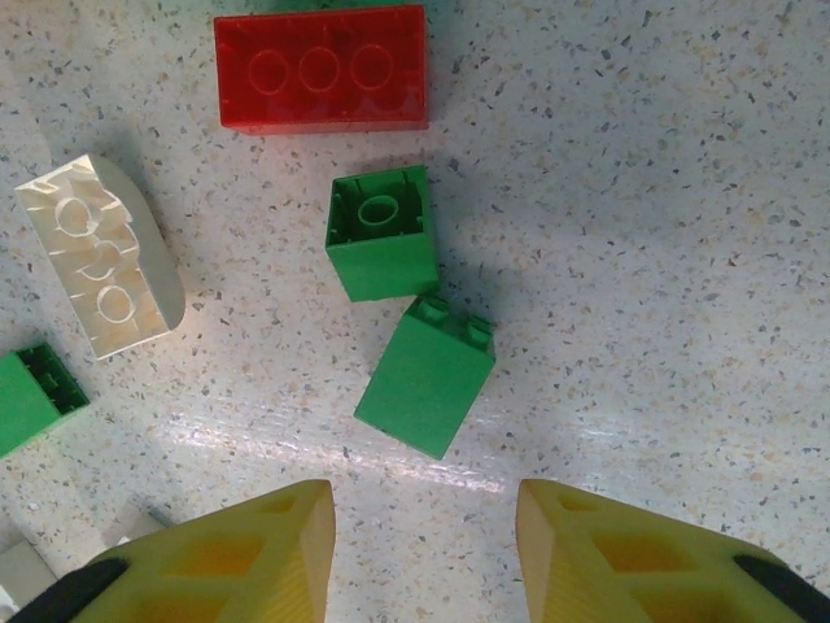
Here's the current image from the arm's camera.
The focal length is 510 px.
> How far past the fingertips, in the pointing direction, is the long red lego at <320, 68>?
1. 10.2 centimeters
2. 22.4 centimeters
1
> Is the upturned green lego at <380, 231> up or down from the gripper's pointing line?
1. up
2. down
1
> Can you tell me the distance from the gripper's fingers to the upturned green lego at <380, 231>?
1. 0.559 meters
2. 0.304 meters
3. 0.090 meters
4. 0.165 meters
3
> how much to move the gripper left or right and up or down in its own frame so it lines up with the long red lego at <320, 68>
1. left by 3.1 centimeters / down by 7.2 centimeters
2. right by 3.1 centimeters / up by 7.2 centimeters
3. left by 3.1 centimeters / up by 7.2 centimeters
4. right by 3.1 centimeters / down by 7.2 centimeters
3
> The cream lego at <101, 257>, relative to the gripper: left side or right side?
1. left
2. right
1
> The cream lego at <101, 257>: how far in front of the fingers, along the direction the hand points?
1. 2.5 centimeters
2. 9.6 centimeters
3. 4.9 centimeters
2
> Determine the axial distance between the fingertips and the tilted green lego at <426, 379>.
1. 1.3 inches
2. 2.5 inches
2
